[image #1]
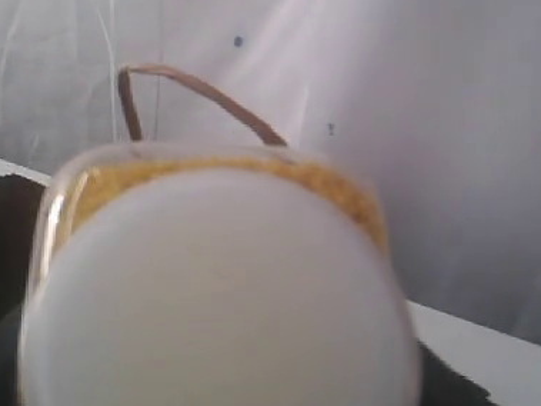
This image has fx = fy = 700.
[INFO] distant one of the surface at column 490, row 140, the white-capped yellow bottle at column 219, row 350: surface at column 490, row 140
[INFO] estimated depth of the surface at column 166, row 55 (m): 0.709
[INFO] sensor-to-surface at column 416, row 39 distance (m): 0.599
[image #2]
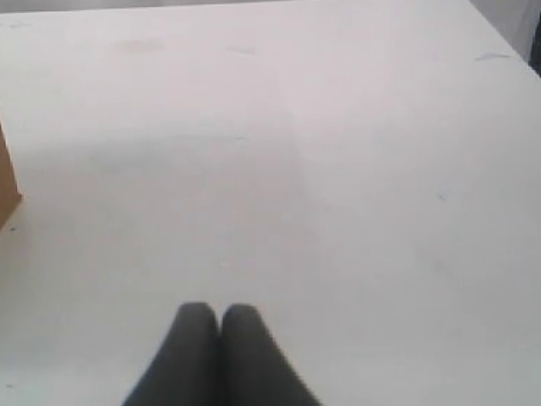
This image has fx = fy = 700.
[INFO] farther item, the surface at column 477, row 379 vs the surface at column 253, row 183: surface at column 253, row 183
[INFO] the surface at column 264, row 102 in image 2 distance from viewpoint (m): 0.547
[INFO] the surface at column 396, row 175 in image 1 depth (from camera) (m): 0.687
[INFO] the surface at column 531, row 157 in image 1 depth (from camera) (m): 0.629
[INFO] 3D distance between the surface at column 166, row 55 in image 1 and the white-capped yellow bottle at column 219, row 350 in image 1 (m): 0.673
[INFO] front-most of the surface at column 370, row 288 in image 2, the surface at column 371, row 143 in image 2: surface at column 370, row 288 in image 2
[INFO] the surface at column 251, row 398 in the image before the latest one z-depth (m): 0.061
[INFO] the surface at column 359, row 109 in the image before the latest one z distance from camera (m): 0.661
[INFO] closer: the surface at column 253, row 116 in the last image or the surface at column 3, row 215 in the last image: surface at column 3, row 215 in the last image
